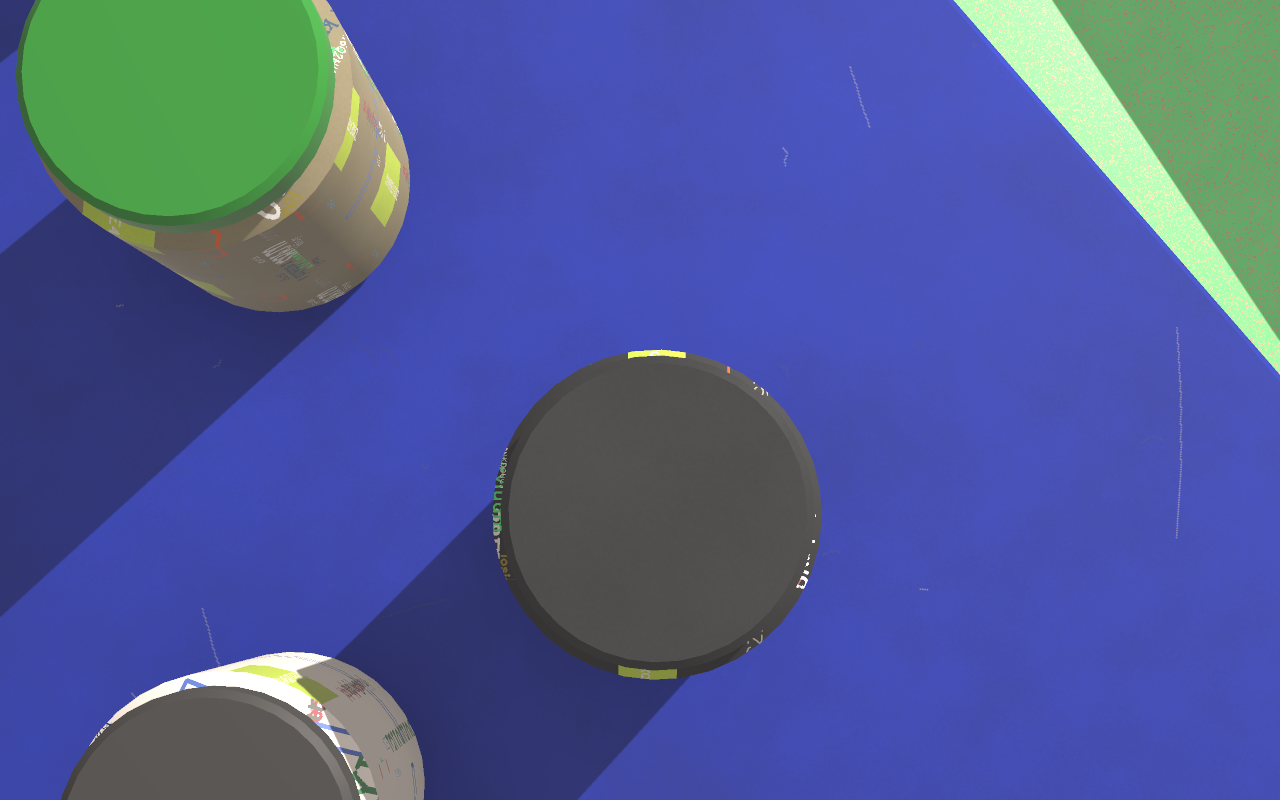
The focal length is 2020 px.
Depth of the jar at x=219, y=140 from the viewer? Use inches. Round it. 19
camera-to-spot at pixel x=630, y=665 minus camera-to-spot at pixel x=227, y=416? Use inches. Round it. -6
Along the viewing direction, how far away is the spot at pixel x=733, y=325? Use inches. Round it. 24
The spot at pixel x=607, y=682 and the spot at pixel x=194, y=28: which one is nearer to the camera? spot at pixel x=194, y=28
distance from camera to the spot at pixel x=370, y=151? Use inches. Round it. 21
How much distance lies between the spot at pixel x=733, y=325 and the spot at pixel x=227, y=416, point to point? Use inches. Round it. 6
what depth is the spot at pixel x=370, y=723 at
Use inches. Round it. 21
